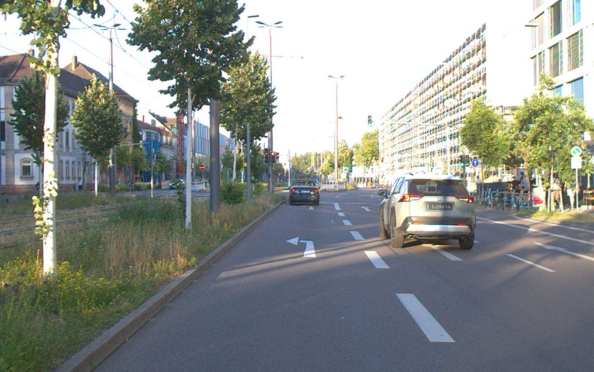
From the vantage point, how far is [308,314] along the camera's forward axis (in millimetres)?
8390

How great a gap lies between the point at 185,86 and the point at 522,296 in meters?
11.7

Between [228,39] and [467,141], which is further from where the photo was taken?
[467,141]

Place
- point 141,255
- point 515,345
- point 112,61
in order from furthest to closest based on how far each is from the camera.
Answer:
point 112,61 → point 141,255 → point 515,345

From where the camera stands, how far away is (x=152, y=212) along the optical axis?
756 inches

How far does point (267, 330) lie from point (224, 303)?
1.67 m

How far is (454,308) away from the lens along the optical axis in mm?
8897

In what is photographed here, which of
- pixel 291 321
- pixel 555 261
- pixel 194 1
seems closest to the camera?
pixel 291 321

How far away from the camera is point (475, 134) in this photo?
152 feet

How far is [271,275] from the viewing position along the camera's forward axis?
11.6m

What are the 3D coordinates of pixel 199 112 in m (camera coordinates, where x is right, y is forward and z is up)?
(-2.56, 19.17, 1.84)

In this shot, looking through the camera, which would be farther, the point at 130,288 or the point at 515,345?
the point at 130,288

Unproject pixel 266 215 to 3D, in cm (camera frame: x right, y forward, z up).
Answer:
(-118, 2862, -111)

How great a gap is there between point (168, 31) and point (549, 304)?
11986mm

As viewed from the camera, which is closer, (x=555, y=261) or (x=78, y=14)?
(x=78, y=14)

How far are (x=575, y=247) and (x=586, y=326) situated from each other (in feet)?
33.7

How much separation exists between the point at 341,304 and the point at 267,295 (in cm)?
112

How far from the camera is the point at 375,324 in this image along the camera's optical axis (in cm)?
792

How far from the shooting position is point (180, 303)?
8.97m

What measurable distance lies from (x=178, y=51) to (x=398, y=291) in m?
9.88

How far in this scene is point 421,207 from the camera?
50.6 feet

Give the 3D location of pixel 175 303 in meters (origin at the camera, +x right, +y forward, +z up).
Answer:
(-1.48, 8.95, -1.36)

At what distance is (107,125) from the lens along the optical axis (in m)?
48.1
